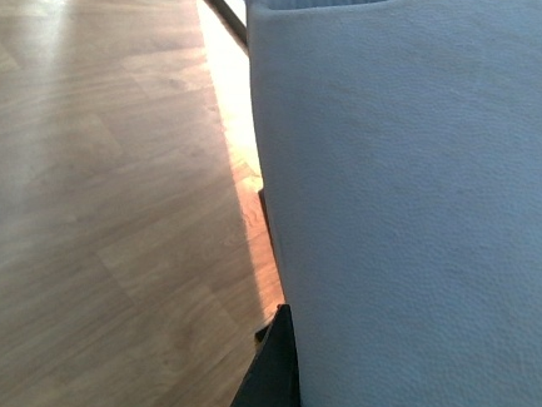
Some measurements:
Along the viewing direction, how far away is the point at (466,393), in cm?

About 6.6 cm.

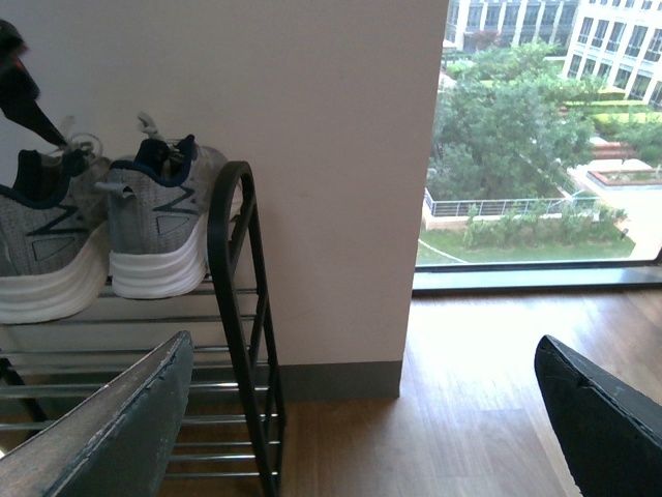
Along the viewing direction, how far away is the point at (321,33), in cm?

About 46.1 cm.

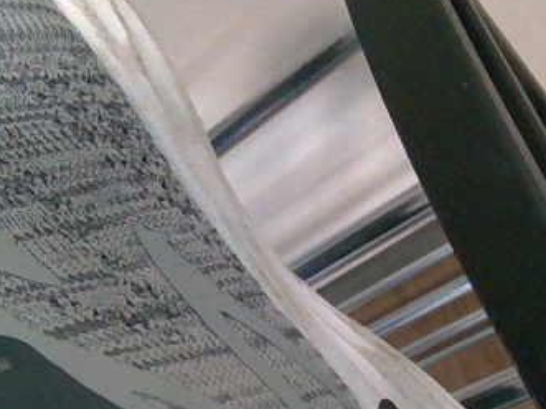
Along the viewing direction, how far away is the point at (12,5), in cm?

About 12.1 cm.

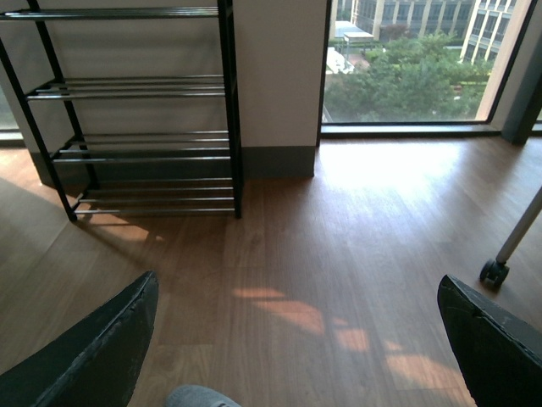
Along the viewing direction, how far away is the point at (69,153), in cm?

About 106.4 cm.

